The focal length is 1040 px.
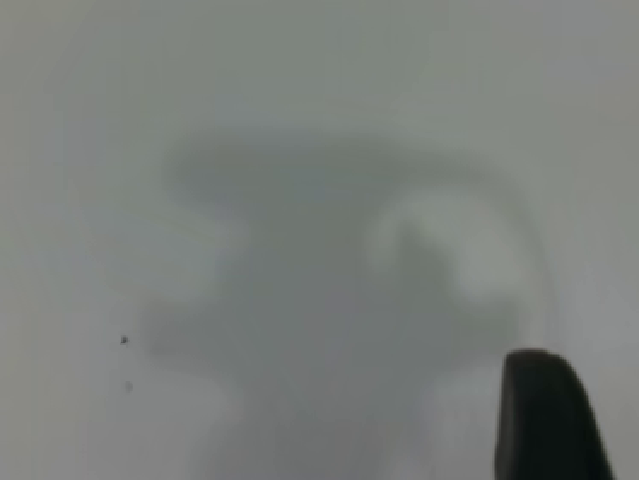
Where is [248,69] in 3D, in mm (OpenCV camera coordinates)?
(-32, -77, 470)

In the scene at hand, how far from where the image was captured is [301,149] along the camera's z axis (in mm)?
470

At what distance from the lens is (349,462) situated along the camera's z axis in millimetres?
474

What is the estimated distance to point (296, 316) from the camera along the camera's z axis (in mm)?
473

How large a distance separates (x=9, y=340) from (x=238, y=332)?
103 millimetres

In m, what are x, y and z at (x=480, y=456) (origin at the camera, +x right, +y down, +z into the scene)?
(0.072, 0.096, 0.471)

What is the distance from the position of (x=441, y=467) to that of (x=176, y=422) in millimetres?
120

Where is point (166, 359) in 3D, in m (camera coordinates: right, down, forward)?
(-0.069, 0.054, 0.476)

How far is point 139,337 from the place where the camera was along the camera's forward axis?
47.6 cm

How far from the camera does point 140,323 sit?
1.562 feet

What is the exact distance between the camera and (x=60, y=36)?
1.551 ft

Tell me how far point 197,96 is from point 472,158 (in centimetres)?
12.7

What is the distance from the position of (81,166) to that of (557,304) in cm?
22.3

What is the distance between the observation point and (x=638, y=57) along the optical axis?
46.2 cm

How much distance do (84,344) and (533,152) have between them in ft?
0.72

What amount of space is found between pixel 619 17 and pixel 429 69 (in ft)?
0.28

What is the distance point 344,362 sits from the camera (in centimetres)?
47.2

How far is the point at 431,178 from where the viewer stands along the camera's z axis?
0.47 metres
